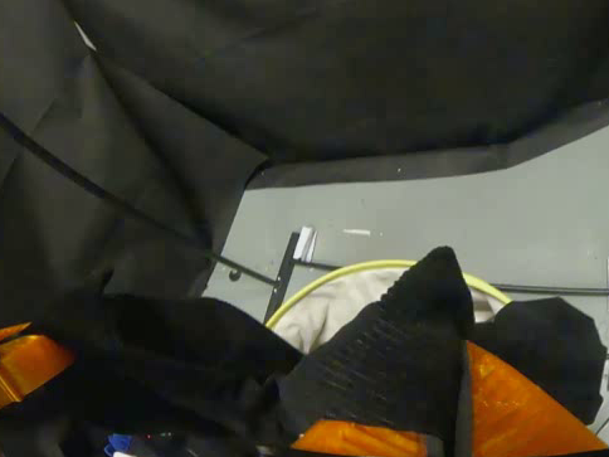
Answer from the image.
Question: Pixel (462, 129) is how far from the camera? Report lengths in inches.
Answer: ~38.1 in.

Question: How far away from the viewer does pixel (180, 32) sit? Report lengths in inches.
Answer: ~35.1 in.

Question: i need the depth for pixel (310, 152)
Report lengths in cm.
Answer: ~120.9 cm.

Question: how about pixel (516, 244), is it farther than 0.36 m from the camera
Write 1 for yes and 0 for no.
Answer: 1

